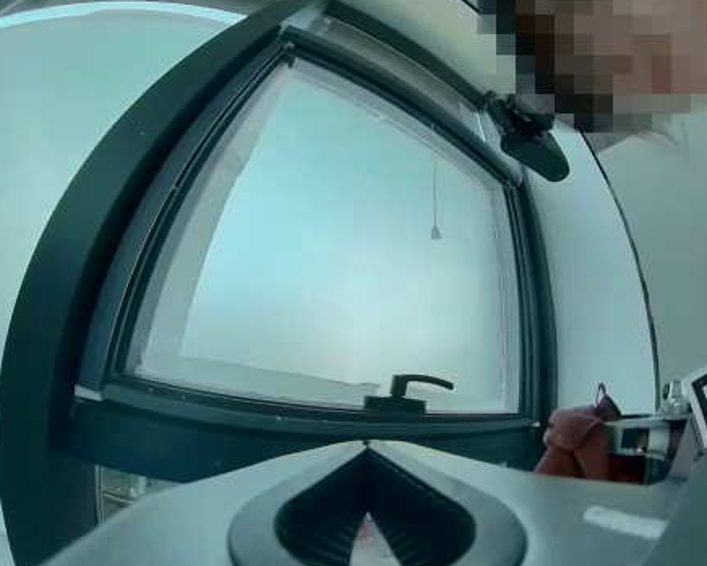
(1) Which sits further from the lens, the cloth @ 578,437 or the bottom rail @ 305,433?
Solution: the bottom rail
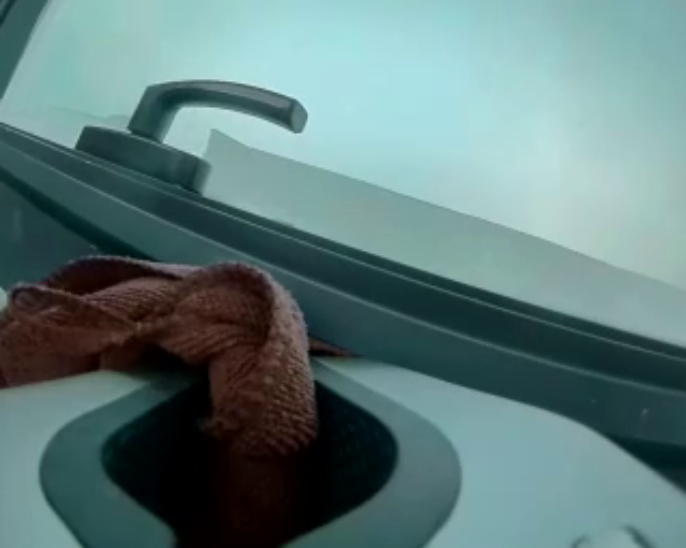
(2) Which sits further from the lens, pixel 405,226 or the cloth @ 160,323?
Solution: pixel 405,226
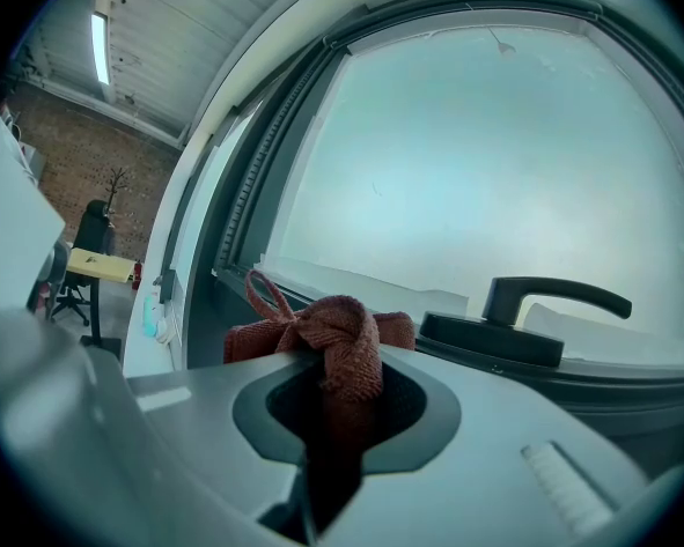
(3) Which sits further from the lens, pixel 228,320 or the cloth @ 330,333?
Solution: pixel 228,320
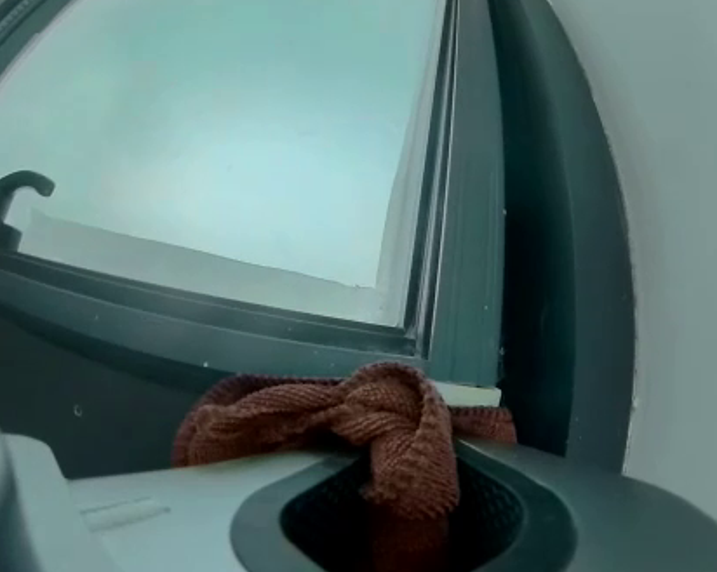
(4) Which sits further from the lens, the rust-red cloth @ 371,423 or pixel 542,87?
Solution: pixel 542,87
